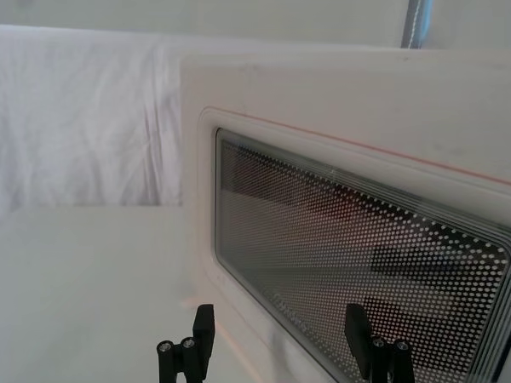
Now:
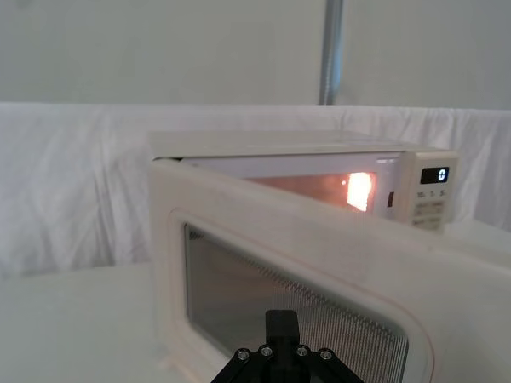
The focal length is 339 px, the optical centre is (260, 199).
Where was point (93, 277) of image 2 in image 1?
[135, 213]
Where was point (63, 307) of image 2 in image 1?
[100, 236]
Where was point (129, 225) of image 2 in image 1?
[178, 167]
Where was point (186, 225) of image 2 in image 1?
[217, 131]
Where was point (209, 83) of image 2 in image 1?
[276, 27]
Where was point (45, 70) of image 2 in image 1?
[110, 7]
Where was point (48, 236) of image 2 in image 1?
[98, 170]
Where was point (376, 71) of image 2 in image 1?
[475, 18]
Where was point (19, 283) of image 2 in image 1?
[66, 211]
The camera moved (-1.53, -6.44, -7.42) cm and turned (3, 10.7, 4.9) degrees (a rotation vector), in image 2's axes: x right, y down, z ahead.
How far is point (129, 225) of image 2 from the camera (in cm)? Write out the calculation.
Match in image 1: (178, 167)
Lens distortion: small
With the camera's turn undone = (178, 167) rotated by (-3, -10.7, -4.9) degrees = (106, 194)
Disparity in y = 194 - 225 = -31 px
Pixels from centre = 194 - 199 = -5 px
Depth = (focal length * move down - pixels from centre * move ahead) / disparity = (339 * (-6.44) - (-5) * (-7.42)) / (-31) = (-2183.16 - 37.1) / (-31) = -2220.26 / (-31) = 71.6 cm
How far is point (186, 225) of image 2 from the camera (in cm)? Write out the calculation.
Match in image 1: (217, 131)
Lens distortion: small
With the camera's turn undone = (217, 131) rotated by (-3, -10.7, -4.9) degrees = (146, 154)
Disparity in y = 154 - 225 = -71 px
Pixels from centre = 154 - 199 = -45 px
Depth = (focal length * move down - pixels from centre * move ahead) / disparity = (339 * (-6.44) - (-45) * (-7.42)) / (-71) = (-2183.16 - 333.9) / (-71) = -2517.06 / (-71) = 35.5 cm
